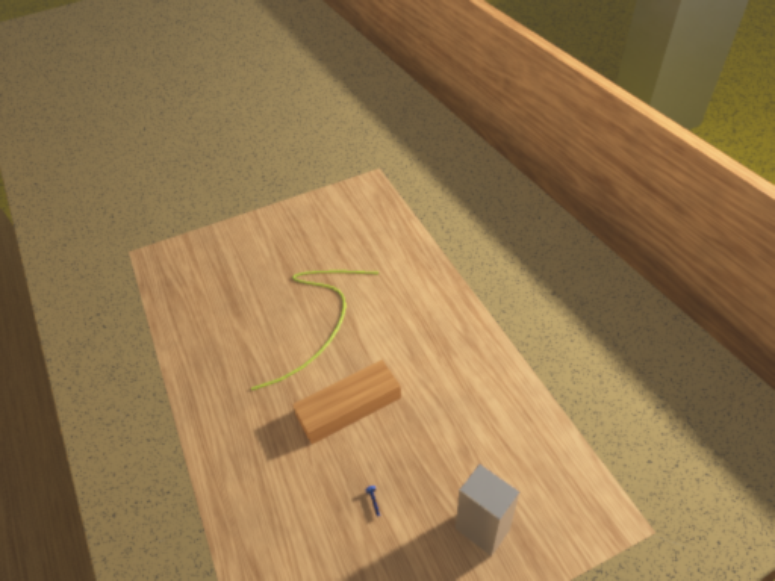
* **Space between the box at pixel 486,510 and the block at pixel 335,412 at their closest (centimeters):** 15.7
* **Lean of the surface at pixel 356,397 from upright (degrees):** 89
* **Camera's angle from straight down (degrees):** 41
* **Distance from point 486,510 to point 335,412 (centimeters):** 22.8
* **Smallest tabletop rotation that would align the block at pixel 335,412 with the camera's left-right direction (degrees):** 30
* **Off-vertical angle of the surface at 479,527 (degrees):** 0
